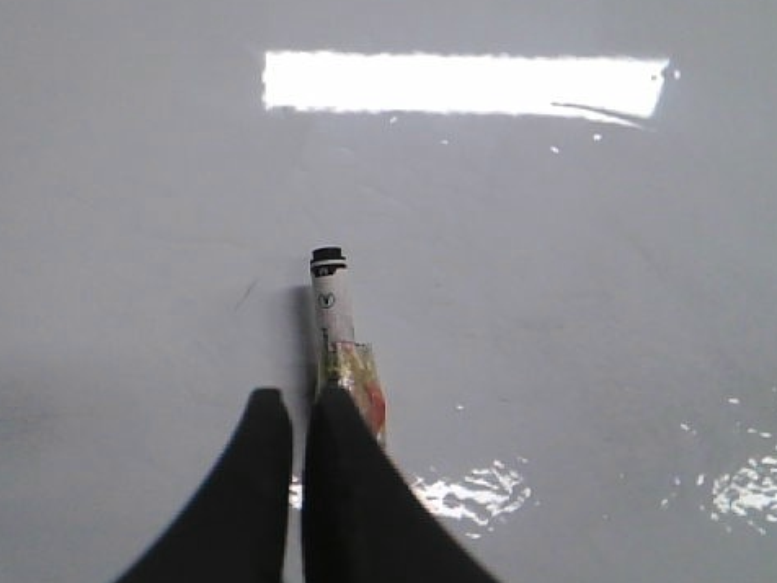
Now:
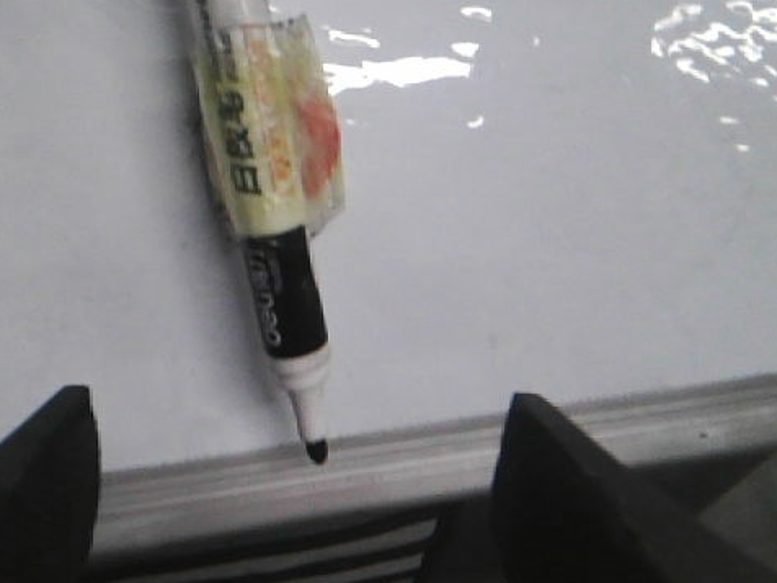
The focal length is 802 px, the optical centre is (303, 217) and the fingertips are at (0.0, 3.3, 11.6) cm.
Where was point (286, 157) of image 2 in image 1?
[358, 406]
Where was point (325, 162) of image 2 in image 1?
[377, 420]
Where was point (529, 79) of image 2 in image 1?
[487, 390]
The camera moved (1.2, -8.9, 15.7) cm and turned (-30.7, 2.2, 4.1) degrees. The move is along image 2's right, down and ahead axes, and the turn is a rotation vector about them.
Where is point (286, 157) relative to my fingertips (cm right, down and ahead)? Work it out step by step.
Match in image 1: (358, 406)
Lens distortion: small
Without the rotation = (358, 406) rotated by (30.7, -2.2, -4.1) degrees = (325, -38)
Parallax in y = -38 - 157 = -195 px
Pixels from centre = -38 - 217 = -255 px
Depth = (focal length * move down - pixels from centre * move ahead) / parallax = (802 * (-8.9) - (-255) * 15.7) / (-195) = (-7137.8 - (-4003.5)) / (-195) = -3134.3 / (-195) = 16.1 cm
Right of the camera = (x - centre x) * depth / focal length = (286 - 303) * 16.1 / 802 = -0.3 cm
Down from the camera = (y - centre y) * depth / focal length = (157 - 217) * 16.1 / 802 = -1.2 cm
From the fingertips = (right, down, depth) - fingertips = (-0.3, -1.2, 16.1) - (0.0, 3.3, 11.6) = (-0.3, -4.5, 4.5) cm
Between the fingers? no
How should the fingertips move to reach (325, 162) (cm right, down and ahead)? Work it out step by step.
Match in image 1: (377, 420)
Lens distortion: small
Without the rotation = (377, 420) rotated by (30.7, -2.2, -4.1) degrees = (345, -25)
Parallax in y = -25 - 162 = -187 px
Pixels from centre = -25 - 217 = -242 px
Depth = (focal length * move down - pixels from centre * move ahead) / parallax = (802 * (-8.9) - (-242) * 15.7) / (-187) = (-7137.8 - (-3799.4)) / (-187) = -3338.4 / (-187) = 17.9 cm
Right of the camera = (x - centre x) * depth / focal length = (325 - 303) * 17.9 / 802 = 0.5 cm
Down from the camera = (y - centre y) * depth / focal length = (162 - 217) * 17.9 / 802 = -1.2 cm
From the fingertips = (right, down, depth) - fingertips = (0.5, -1.2, 17.9) - (0.0, 3.3, 11.6) = (0.5, -4.5, 6.3) cm
Between the fingers? no
